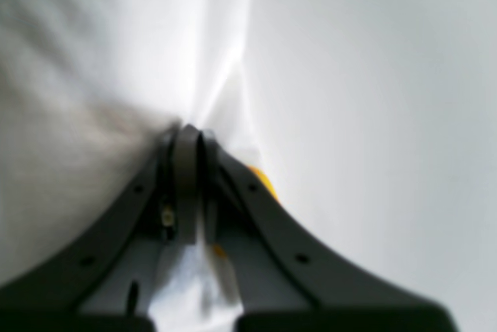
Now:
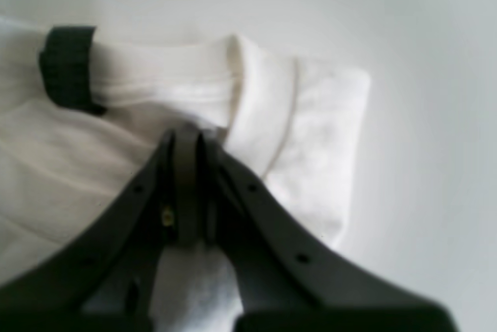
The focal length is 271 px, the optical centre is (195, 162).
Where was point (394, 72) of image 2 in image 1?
out of view
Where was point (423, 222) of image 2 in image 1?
[440, 78]
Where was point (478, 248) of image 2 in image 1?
[495, 98]
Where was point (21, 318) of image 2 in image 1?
on the gripper
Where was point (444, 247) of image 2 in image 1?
[462, 99]
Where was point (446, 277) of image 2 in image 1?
[465, 127]
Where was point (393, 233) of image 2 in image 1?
[410, 90]
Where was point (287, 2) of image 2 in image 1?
out of view
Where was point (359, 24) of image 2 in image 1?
out of view
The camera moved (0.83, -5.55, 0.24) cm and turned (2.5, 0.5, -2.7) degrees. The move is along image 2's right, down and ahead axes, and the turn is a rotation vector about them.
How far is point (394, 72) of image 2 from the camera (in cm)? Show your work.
In image 1: out of view, so can't triangulate
Depth by eye ≈ 13.9 cm
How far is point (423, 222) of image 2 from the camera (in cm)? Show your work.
In image 1: (440, 78)
Lens distortion: small
Corrected for the turn = (440, 78) rotated by (-2.5, -0.5, 2.7) degrees = (436, 103)
Disparity in y = 103 - 222 = -119 px
Pixels from centre = 103 - 162 = -59 px
Depth = (focal length * move down - pixels from centre * move ahead) / disparity = (271 * (-5.55) - (-59) * 0.24) / (-119) = (-1504.05 - (-14.16)) / (-119) = -1489.89 / (-119) = 12.5 cm
